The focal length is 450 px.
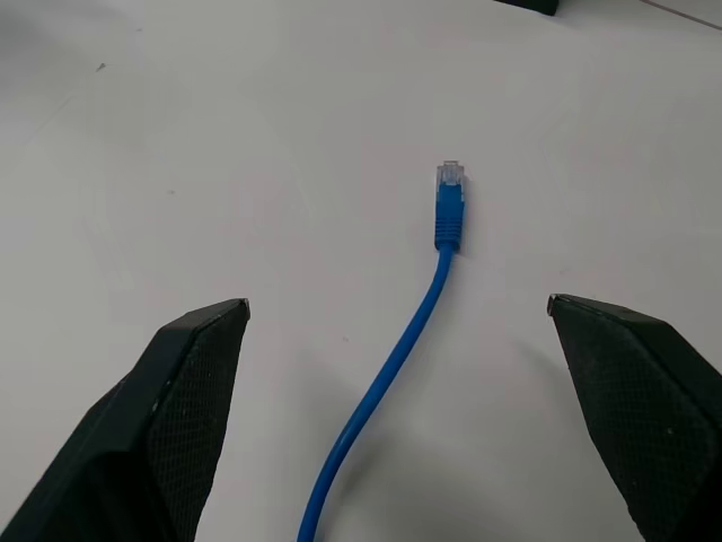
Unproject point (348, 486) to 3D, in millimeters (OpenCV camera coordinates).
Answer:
(-2, 59, 120)

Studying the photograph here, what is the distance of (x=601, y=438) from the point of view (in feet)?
0.263

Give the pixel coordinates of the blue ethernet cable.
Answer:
[401,344]

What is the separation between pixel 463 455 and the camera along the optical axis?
0.121 metres

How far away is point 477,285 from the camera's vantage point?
153mm

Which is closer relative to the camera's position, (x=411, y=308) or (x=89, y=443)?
(x=89, y=443)

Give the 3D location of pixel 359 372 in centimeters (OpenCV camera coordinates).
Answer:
(0.1, 3.1, 13.6)

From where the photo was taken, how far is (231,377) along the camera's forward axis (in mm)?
90

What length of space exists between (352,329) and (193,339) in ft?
0.251

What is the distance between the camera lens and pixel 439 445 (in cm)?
12.4

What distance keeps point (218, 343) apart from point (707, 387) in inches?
3.06

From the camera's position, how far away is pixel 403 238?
165 millimetres

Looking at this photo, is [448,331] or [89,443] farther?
[448,331]

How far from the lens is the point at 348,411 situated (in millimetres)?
130

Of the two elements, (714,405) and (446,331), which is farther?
(446,331)

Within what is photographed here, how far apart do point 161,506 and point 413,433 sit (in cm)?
8.0

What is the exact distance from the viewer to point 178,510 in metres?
0.064

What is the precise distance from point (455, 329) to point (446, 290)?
0.015m
